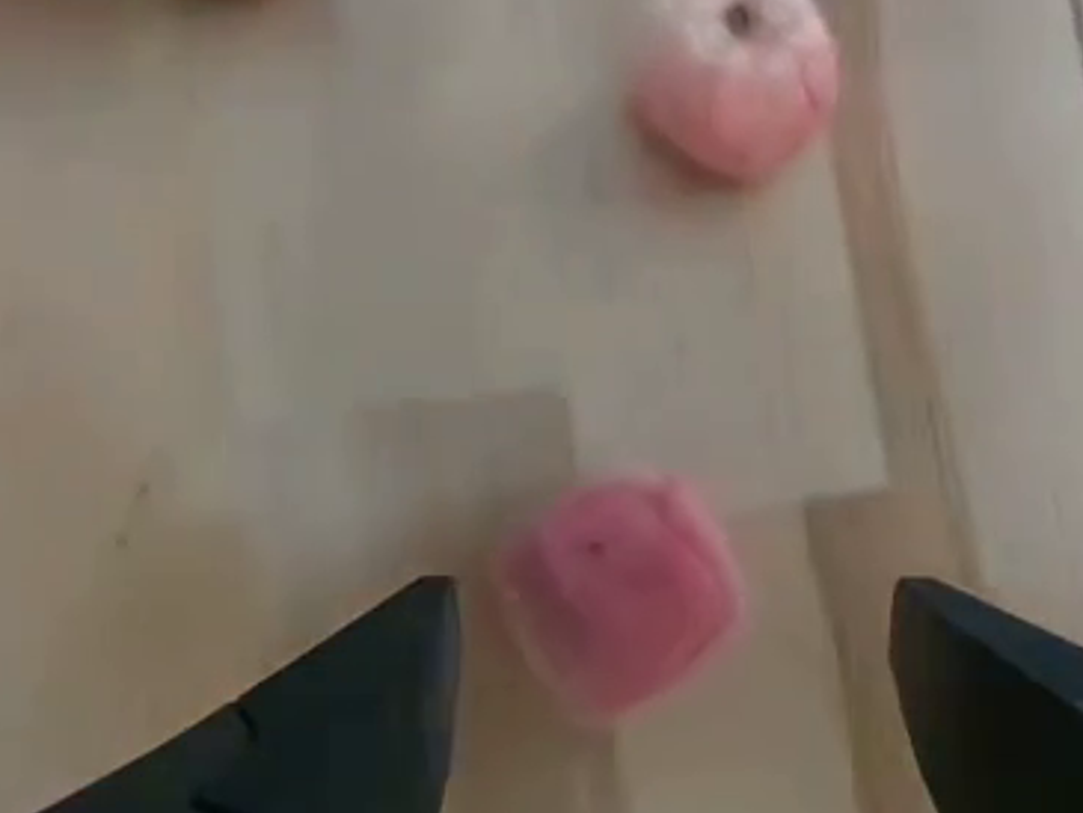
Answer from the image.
Input: Judging by the image, how wide do you think the small pink berry is? Roughly is fine.
Output: 0.03 m
